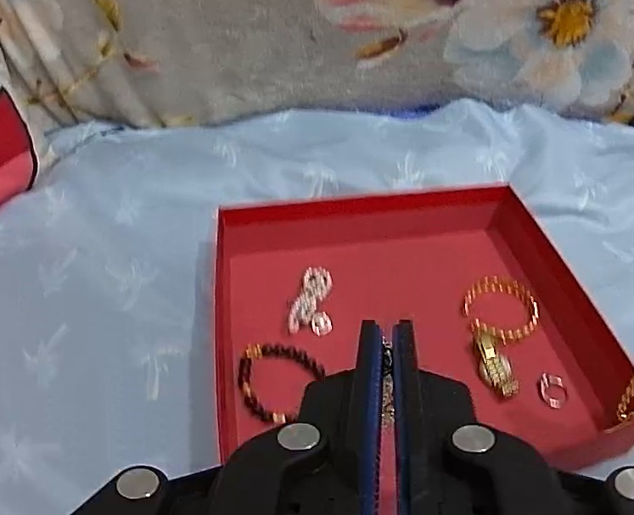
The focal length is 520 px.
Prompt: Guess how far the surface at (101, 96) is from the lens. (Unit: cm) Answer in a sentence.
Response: Measured from the camera, the surface at (101, 96) is 54.7 centimeters away.

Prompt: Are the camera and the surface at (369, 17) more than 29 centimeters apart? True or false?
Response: true

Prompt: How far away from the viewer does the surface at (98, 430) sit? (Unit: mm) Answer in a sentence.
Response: The surface at (98, 430) has a depth from the camera of 303 millimeters.

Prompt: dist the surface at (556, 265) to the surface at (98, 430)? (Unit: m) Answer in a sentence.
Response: The direct distance between the surface at (556, 265) and the surface at (98, 430) works out to 0.336 meters.

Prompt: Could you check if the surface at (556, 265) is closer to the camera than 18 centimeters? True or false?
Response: false

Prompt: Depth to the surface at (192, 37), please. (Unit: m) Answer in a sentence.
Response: The distance from the camera to the surface at (192, 37) is 0.494 meters.

